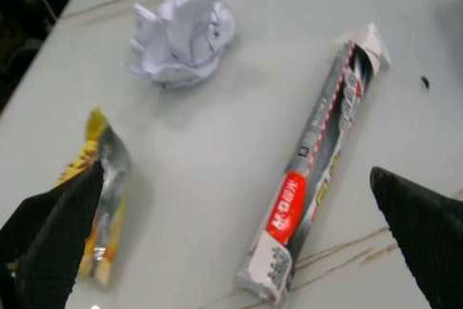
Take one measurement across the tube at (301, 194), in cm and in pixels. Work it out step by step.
Real size ~ 20.7 cm
Edges: (257, 294), (376, 30)
Size in pixels = sqrt((376 - 257)**2 + (294 - 30)**2) = 290 px
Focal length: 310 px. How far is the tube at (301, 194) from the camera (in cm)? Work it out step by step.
Distance from the camera = focal length * real size / size in pixels = 310 * 20.7 / 290 = 22.1 cm
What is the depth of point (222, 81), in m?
0.321
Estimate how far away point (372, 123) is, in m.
0.252
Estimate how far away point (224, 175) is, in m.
0.259
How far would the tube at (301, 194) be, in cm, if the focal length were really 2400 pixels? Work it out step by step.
Distance from the camera = focal length * real size / size in pixels = 2400 * 20.7 / 290 = 171.3 cm
